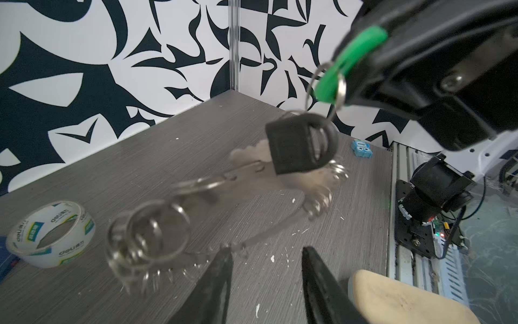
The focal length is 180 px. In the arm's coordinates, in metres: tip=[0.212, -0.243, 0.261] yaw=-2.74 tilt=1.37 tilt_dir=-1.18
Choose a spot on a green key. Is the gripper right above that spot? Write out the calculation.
Green key: at (350, 56)
Spot straight below the gripper: below the image
Gap right in the image ≈ 0.016 m
Gap up in the image ≈ 0.009 m
Image right, in the arm's axes = (cos(yaw), sin(yaw)) = (cos(-2.74), sin(-2.74)) = (-0.920, -0.391)
Image up, in the arm's axes = (-sin(yaw), cos(yaw)) = (0.391, -0.920)
Move = gap right × image right + gap up × image up = 0.016 × (-0.920, -0.391) + 0.009 × (0.391, -0.920) = (-0.011, -0.015) m
Goal = tip + move = (0.212, -0.243) + (-0.011, -0.015) = (0.201, -0.258) m
Length of the move = √((-0.011)² + (-0.015)²) = 0.019 m
Lined up (within 0.02 m)? 0.019 < 0.02, so yes
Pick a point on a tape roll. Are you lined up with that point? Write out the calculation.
Tape roll: at (67, 250)
Spot straight below the gripper: below the image
Gap right in the image ≈ -0.295 m
Gap up in the image ≈ 0.098 m
Image right, in the arm's axes = (cos(yaw), sin(yaw)) = (cos(-2.74), sin(-2.74)) = (-0.920, -0.391)
Image up, in the arm's axes = (-sin(yaw), cos(yaw)) = (0.391, -0.920)
Move = gap right × image right + gap up × image up = -0.295 × (-0.920, -0.391) + 0.098 × (0.391, -0.920) = (0.310, 0.025) m
Goal = tip + move = (0.212, -0.243) + (0.310, 0.025) = (0.522, -0.218) m
Length of the move = √(0.310² + 0.025²) = 0.311 m
Lined up (within 0.02 m)? 0.311 ≥ 0.02, so no
